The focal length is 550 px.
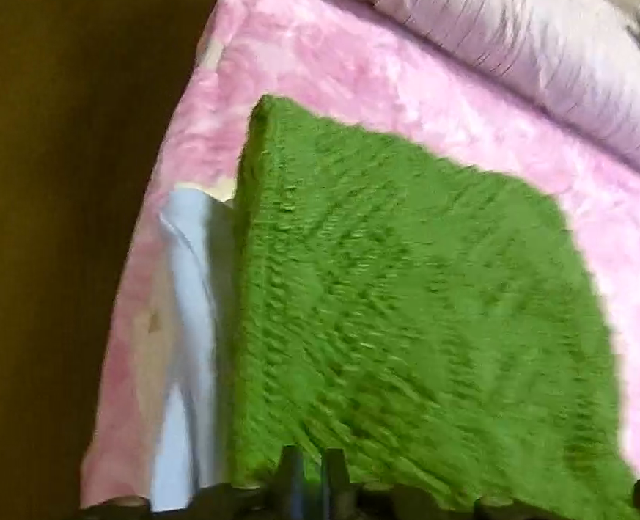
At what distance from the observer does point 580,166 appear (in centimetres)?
67.6

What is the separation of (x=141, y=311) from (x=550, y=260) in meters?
0.234

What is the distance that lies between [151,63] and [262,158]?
1.173m

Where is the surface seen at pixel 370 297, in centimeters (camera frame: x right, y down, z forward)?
(2.0, 1.5, 22.5)

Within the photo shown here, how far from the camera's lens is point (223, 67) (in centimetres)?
49.7

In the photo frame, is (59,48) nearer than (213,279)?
No

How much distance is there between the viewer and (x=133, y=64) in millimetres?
1240

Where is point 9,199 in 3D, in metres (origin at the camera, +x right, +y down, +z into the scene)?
(-0.583, -0.133, 0.933)

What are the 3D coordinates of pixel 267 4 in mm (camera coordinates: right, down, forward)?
(-58, -295, 588)

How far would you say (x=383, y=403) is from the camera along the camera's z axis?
19.3 cm

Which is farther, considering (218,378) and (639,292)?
(639,292)

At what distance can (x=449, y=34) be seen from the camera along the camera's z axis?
0.661 metres

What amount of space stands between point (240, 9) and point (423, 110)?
9.05 inches

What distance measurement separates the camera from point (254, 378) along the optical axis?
18.1 cm

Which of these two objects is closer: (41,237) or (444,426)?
(444,426)

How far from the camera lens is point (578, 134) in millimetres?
733

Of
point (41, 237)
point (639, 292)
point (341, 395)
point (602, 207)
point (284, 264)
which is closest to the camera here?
point (341, 395)

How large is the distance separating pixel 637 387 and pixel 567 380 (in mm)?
278

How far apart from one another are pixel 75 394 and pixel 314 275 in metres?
0.709

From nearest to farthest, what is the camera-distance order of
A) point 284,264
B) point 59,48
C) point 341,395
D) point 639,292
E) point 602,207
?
point 341,395, point 284,264, point 639,292, point 602,207, point 59,48

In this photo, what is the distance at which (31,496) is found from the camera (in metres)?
0.676

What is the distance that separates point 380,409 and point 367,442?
0.014 metres

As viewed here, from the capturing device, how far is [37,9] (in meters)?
1.260
